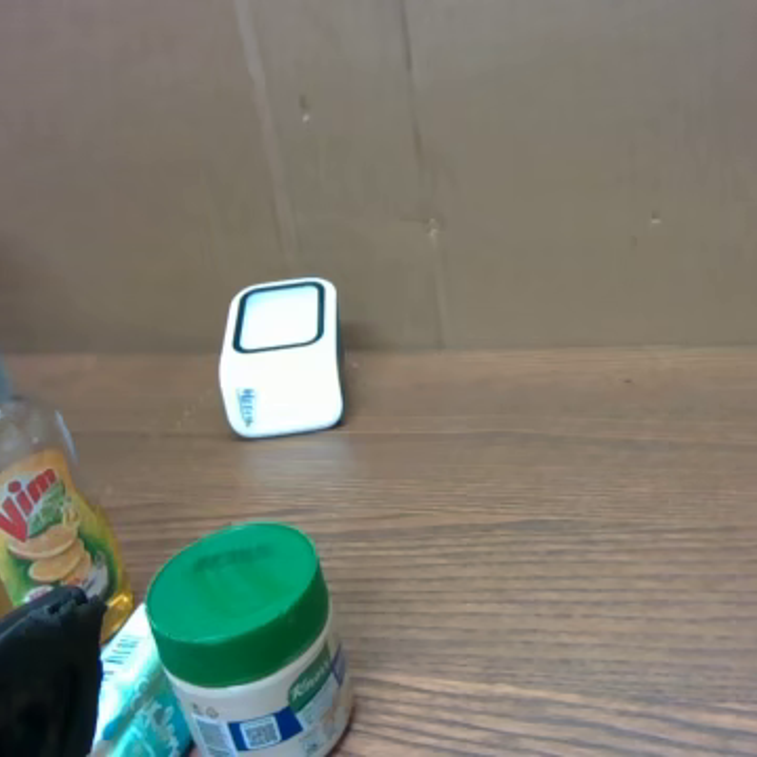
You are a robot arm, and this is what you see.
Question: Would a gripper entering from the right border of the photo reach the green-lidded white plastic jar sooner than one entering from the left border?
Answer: No.

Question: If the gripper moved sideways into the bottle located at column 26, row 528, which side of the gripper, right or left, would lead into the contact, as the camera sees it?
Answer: Left.

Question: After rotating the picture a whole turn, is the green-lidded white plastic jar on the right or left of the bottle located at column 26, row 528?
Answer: Right.

